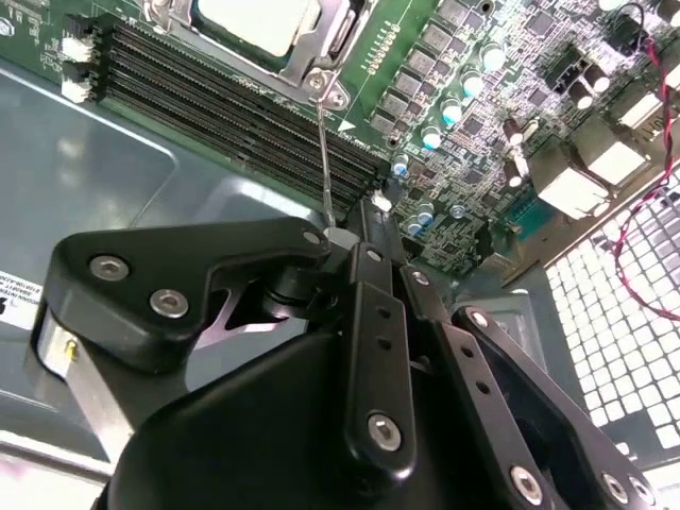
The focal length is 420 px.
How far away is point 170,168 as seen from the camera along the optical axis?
0.209 meters

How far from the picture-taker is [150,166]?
0.668 ft

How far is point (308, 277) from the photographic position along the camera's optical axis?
0.111 meters

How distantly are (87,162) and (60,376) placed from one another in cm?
14.0

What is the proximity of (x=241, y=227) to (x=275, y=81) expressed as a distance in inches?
4.29

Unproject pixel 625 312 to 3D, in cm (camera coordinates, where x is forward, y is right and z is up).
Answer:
(14.7, 10.1, -2.2)

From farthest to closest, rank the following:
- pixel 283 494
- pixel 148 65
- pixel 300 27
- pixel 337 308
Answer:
pixel 148 65 > pixel 300 27 > pixel 337 308 > pixel 283 494

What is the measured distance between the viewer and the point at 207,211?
0.204 m

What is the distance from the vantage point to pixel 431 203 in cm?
22.3

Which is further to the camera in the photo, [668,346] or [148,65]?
[148,65]

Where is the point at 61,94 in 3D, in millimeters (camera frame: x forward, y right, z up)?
(203, -136, 77)

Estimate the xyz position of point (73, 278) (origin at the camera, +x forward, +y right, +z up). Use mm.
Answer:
(69, -44, -4)

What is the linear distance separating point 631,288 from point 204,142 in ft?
0.649

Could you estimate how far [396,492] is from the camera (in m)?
0.064

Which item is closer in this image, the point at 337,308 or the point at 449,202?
the point at 337,308

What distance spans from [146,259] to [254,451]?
0.136 feet

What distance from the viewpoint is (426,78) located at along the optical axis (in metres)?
0.177

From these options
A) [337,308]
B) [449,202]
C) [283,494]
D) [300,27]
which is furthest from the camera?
[449,202]

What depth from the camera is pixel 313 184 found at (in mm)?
223

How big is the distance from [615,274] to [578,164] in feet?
0.157

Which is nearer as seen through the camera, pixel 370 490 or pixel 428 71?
pixel 370 490

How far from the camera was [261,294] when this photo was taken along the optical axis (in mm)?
111

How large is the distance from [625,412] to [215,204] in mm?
187
